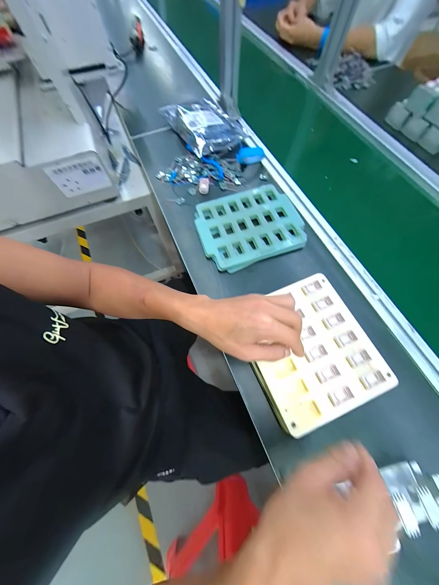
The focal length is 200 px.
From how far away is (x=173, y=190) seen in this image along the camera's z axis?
51.7 cm

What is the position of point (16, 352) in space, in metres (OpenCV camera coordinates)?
(-0.189, 0.055, 0.185)

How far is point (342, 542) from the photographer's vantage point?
16.2 centimetres

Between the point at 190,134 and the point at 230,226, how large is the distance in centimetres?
31.1

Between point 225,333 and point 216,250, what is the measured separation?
0.248 metres

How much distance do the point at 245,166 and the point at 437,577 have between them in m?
0.793

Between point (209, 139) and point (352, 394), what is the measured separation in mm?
654

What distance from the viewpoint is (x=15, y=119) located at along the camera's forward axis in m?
0.512

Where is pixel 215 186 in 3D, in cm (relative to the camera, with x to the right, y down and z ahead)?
(-0.9, -27.2, 51.2)

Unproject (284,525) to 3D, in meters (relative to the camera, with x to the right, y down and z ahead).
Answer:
(0.058, 0.208, 0.177)

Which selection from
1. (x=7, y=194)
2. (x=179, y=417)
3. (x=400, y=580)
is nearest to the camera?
(x=400, y=580)

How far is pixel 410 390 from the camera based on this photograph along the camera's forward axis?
13.47 inches

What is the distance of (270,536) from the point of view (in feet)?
0.582

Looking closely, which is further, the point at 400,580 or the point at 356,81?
the point at 356,81

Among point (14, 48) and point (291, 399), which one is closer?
point (291, 399)

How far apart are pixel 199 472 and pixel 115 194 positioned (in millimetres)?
737

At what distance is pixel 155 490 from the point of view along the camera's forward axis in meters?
0.781

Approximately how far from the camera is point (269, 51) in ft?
2.648

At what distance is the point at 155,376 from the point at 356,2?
1.044 meters

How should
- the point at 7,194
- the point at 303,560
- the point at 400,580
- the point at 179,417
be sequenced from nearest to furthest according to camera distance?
the point at 303,560 → the point at 400,580 → the point at 179,417 → the point at 7,194

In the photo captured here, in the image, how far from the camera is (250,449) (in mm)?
431

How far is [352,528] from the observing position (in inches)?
6.51

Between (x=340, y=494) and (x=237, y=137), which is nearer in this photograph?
(x=340, y=494)
